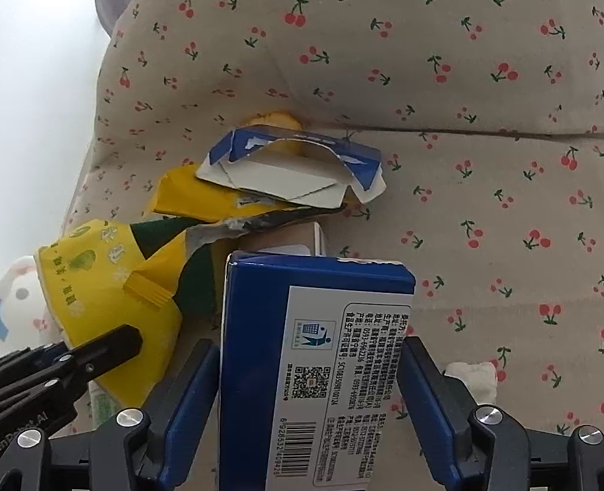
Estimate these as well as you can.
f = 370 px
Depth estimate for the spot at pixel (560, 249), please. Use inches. 7.1 inches
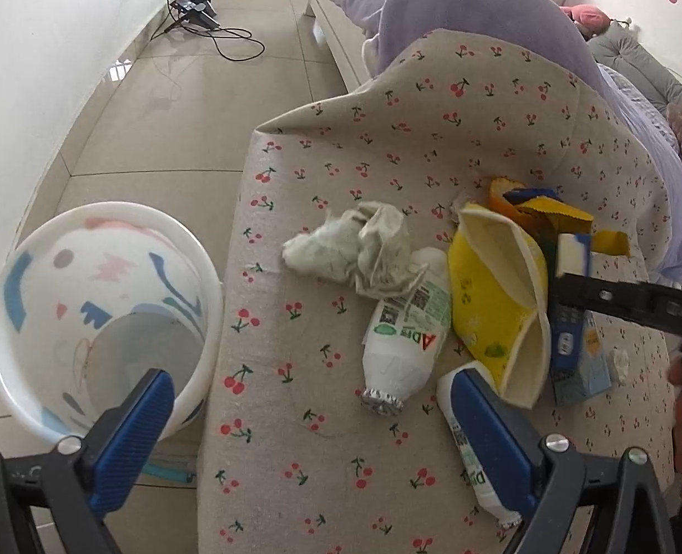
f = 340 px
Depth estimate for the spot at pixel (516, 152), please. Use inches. 11.2 inches
